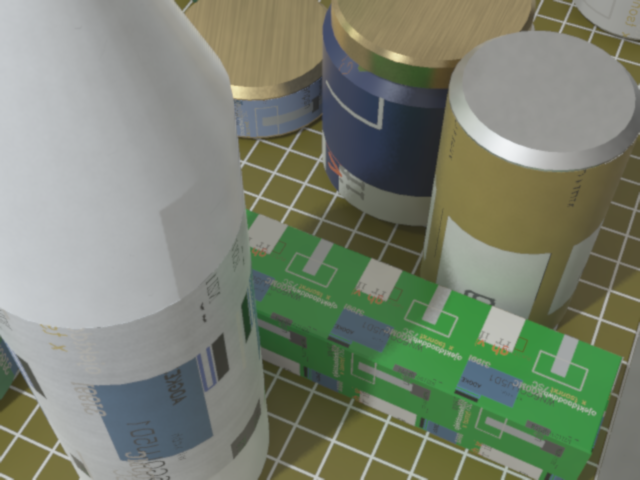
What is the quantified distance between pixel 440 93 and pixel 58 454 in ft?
0.679

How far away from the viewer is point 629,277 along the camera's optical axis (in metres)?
0.412

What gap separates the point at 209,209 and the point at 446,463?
0.621 feet

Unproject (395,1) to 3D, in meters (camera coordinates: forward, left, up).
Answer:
(0.368, -0.030, 0.095)

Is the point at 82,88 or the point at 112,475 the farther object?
the point at 112,475

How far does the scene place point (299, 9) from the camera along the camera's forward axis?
1.532 ft

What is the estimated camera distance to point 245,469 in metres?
0.336

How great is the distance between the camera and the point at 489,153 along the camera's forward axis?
0.300 metres

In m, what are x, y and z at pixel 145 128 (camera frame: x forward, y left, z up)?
(0.190, 0.036, 0.023)

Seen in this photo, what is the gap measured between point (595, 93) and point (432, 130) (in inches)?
3.06

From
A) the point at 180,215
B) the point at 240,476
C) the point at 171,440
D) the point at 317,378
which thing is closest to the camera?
the point at 180,215

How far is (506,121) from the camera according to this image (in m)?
0.302

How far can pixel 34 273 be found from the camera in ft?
0.672

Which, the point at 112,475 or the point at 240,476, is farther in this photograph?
the point at 240,476

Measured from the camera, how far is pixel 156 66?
190mm

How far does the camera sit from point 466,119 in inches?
12.02

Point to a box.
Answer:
[429,353]

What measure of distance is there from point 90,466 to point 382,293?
0.128m
